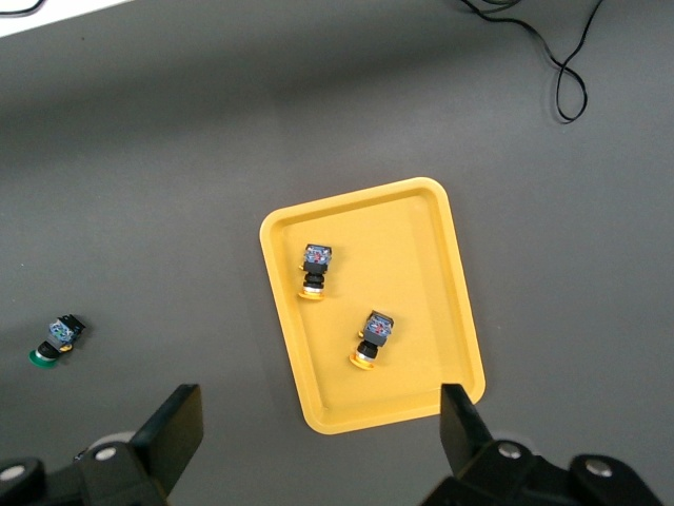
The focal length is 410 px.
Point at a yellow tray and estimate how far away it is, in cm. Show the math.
Position in the image: (390, 234)
Edge pixels: (348, 194), (400, 420)
Apparent size = √((400 - 348)² + (420 - 194)²) = 232 px
Physical size ≈ 33.3 cm
Depth = focal length × physical size / apparent size = 410 × 33.3 / 232 = 58.8 cm
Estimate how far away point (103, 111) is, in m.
0.605
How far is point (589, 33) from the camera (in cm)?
55.6
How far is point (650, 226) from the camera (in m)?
0.572
